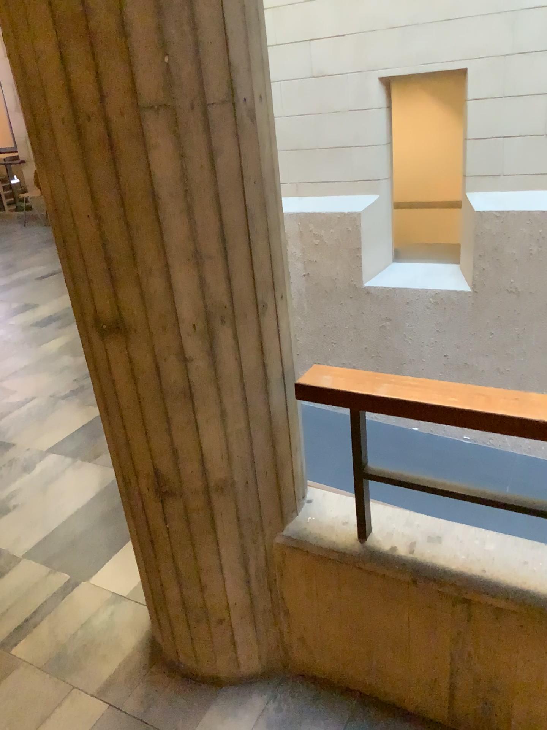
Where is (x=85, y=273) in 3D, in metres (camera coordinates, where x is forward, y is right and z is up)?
(1.32, -0.41, 0.18)

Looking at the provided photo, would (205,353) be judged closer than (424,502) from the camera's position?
Yes

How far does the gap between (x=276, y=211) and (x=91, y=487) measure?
5.94 feet

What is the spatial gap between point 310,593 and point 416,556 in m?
0.32

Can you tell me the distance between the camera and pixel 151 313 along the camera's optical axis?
1.29 metres

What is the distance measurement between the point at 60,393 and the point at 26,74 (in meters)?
2.75

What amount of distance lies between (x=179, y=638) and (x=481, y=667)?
2.68 feet

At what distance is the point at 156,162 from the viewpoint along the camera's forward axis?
116 centimetres

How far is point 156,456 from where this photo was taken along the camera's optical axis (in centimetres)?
144

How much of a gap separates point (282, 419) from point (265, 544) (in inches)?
14.1

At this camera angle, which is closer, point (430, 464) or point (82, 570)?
point (430, 464)

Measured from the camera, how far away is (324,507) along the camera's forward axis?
1.69 meters

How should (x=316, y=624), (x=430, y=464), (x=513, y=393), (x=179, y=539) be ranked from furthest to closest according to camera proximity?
(x=316, y=624)
(x=179, y=539)
(x=430, y=464)
(x=513, y=393)

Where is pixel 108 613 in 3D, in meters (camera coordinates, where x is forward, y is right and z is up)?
(2.02, -0.55, -0.85)

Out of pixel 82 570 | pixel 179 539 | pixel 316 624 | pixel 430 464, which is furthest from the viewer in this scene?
pixel 82 570

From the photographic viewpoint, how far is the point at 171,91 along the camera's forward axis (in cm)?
112

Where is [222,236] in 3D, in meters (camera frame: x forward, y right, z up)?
(1.27, -0.10, 0.25)

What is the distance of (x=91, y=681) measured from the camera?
1.80m

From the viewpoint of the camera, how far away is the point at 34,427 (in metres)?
3.30

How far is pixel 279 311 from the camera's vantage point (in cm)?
145

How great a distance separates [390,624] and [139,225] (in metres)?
1.14

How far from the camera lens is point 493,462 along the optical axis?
4.46 ft

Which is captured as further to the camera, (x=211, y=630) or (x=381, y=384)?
(x=211, y=630)
